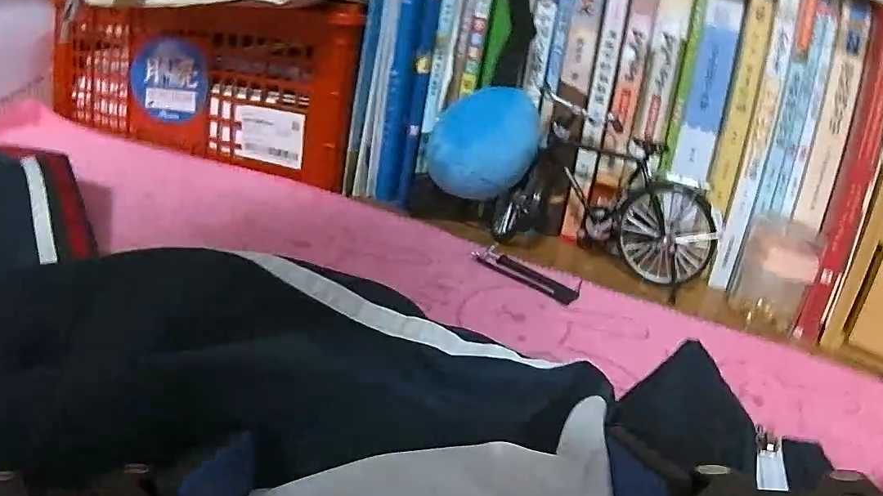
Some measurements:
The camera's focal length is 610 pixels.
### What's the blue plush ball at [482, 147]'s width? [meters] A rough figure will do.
Around 0.06 m

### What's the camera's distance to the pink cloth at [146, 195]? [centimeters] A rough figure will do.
Around 38 cm

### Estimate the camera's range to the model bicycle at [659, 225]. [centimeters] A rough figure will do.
Around 37 cm

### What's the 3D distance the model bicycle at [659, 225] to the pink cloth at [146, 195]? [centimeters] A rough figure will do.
Around 34 cm

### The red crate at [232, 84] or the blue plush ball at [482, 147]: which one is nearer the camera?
The blue plush ball

